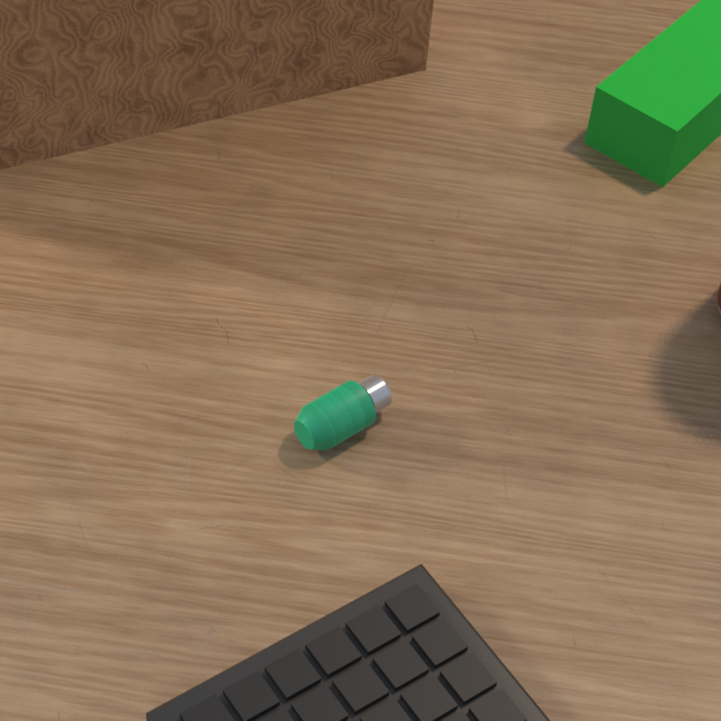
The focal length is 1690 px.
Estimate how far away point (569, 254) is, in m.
0.84
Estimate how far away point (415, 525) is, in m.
0.72
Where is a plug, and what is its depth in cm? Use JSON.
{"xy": [342, 412], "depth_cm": 73.8}
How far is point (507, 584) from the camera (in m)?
0.71
